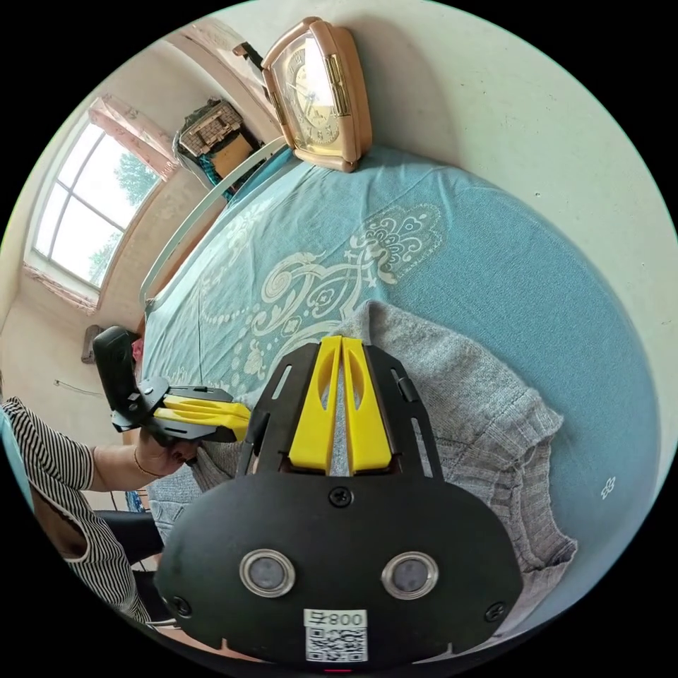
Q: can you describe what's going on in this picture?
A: a fisheye view shows a bedroom where a person is holding a black gripper with yellow fingers over a grey knitted garment, with another gripper like it in the foreground. the garment is laid out on a blue bed cover with a pale decorative pattern. there's a clock near the wall at the far end and a window with pink curtains on the left.
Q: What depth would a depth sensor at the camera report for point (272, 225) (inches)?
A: 12.7 inches
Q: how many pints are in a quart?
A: two pints
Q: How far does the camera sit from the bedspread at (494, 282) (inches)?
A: 5.8 inches
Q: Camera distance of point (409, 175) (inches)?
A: 8.9 inches
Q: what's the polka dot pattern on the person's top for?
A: it's striped, not polka dot
